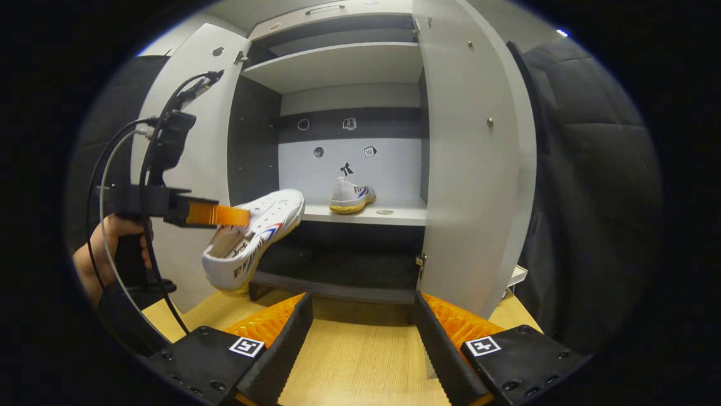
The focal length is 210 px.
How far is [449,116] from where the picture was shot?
0.21 meters

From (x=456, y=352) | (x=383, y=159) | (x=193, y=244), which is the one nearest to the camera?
(x=456, y=352)

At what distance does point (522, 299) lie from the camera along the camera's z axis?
62.0 centimetres

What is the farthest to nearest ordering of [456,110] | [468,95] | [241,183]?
[241,183]
[456,110]
[468,95]

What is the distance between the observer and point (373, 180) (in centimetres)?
61.9

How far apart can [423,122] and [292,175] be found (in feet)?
1.51

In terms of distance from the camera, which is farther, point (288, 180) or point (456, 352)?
point (288, 180)

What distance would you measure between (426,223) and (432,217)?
0.04 metres

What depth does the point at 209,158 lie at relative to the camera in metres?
0.35

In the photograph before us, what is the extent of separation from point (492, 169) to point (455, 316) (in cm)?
11.4

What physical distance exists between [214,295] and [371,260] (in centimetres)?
53.9

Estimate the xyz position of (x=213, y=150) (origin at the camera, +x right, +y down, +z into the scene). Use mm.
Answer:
(-342, -144, 359)

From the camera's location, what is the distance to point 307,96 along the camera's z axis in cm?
58.7

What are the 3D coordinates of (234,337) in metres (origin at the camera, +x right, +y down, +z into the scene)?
(-0.062, 0.072, 0.060)

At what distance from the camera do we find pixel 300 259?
0.56 m

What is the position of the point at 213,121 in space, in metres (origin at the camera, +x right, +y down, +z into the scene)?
(-0.345, -0.224, 0.337)

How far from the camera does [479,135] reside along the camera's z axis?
0.439 feet

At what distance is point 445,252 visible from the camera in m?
0.23

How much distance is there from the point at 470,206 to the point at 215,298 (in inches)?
27.89

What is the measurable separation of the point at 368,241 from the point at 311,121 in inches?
19.11

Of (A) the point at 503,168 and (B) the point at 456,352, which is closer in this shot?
(B) the point at 456,352

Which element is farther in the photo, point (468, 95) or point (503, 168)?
point (468, 95)

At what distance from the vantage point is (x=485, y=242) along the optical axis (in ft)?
0.41
